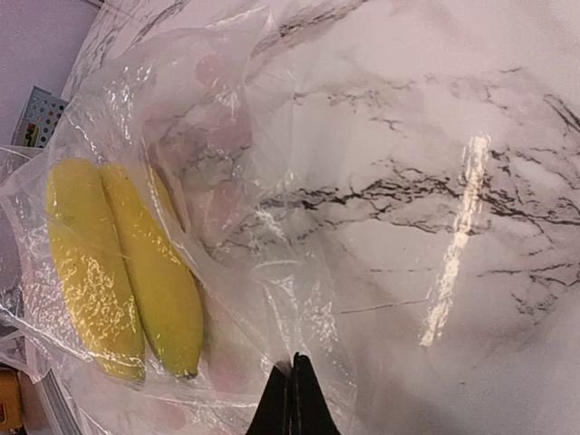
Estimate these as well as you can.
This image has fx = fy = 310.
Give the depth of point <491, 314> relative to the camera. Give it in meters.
approximately 0.076 m

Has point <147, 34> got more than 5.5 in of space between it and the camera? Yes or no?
yes

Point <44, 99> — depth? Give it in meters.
approximately 0.364 m

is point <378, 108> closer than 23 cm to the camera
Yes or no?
yes

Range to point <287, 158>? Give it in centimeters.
approximately 13.1 cm

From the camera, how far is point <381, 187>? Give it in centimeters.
approximately 10.5 cm

